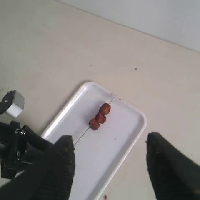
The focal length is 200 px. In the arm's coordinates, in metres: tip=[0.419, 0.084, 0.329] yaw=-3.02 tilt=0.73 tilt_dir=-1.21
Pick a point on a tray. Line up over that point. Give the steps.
Tray: at (115, 146)
Spot straight below the gripper: (136, 162)
Gap right in the picture ~ -0.045 m
Gap up in the picture ~ 0.036 m
Picture right, in the arm's axes = (cos(yaw), sin(yaw)) = (cos(-3.02), sin(-3.02)) = (-0.993, -0.121)
Picture up, in the arm's axes = (-sin(yaw), cos(yaw)) = (0.121, -0.993)
Move = gap right * picture right + gap up * picture up = -0.045 * (-0.993, -0.121) + 0.036 * (0.121, -0.993) = (0.049, -0.030) m
Goal = tip + move = (0.419, 0.084) + (0.049, -0.030) = (0.468, 0.054) m
Distance to move = sqrt(0.049**2 + (-0.030)**2) = 0.057 m
Lined up before moving (within 0.02 m)? 0.057 >= 0.02, so no
